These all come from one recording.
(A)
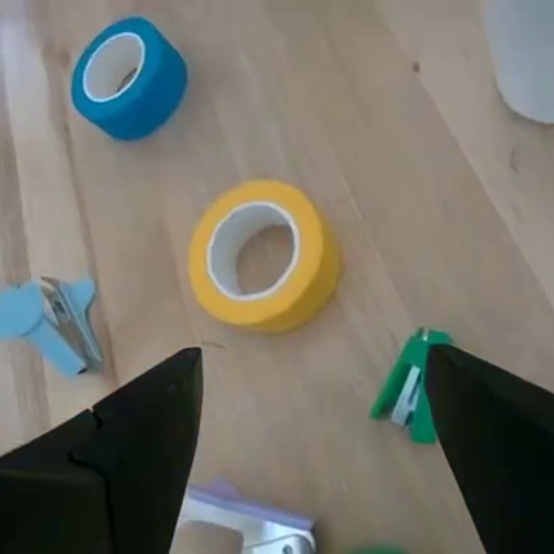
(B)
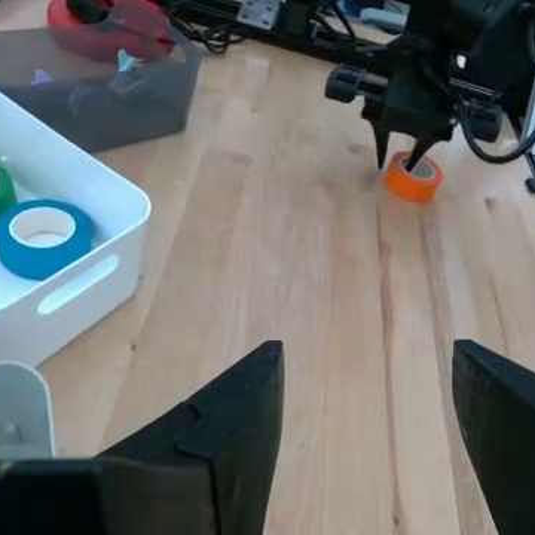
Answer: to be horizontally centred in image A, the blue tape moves right.
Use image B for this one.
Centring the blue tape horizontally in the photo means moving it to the right.
